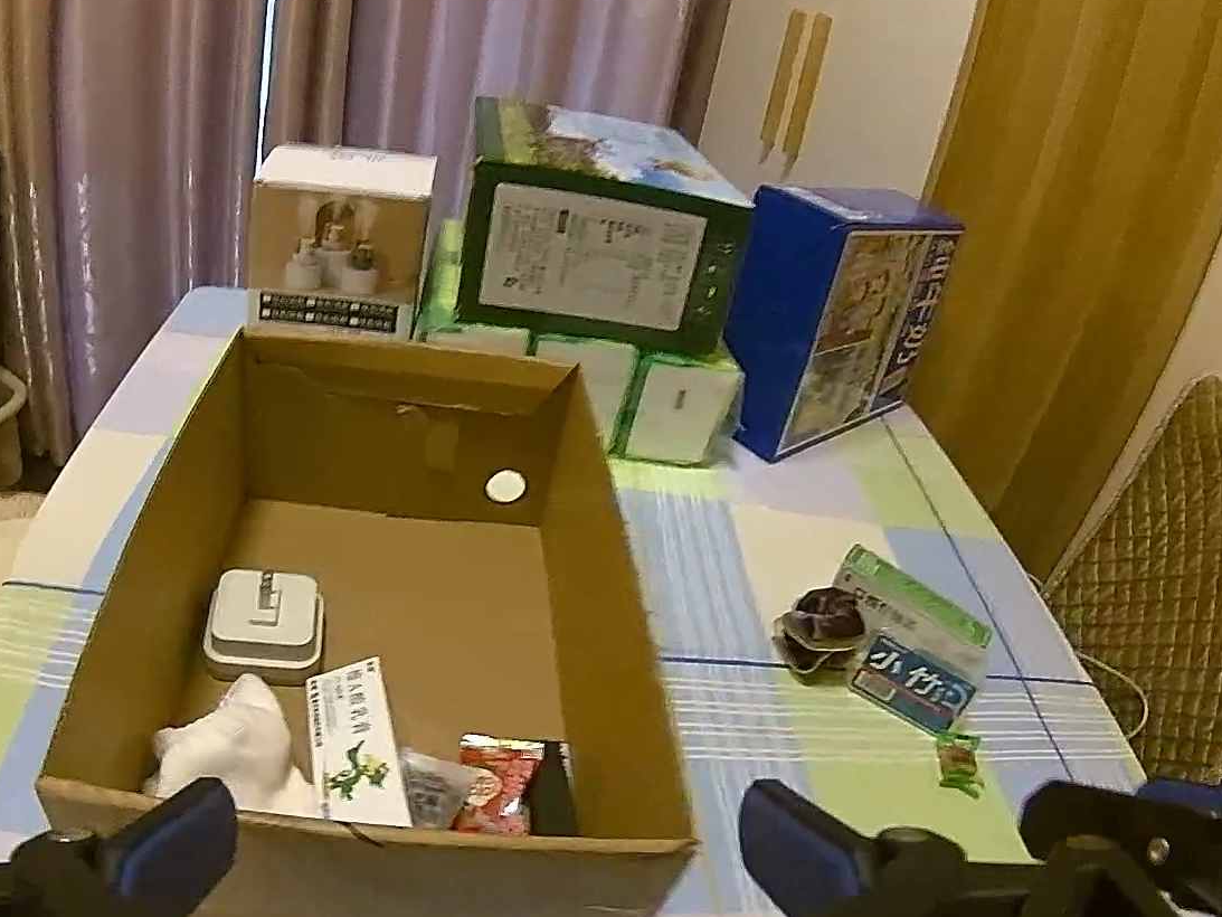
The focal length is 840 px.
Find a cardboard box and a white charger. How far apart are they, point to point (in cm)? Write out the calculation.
Cardboard box: at (341, 463), depth ≈ 54.2 cm
White charger: at (266, 620), depth ≈ 43.4 cm
Gap in the image plane ≈ 10.1 cm
Depth gap = 54.2 - 43.4 = 10.8 cm
Straight-line distance = √(gap in the image plane² + depth gap²) = √(10.1² + 10.8²) = 14.8 cm
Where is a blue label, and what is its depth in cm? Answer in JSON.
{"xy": [893, 676], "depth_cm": 48.7}
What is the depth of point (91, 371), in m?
1.657
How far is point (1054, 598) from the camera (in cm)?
101.4
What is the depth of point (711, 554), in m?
0.596
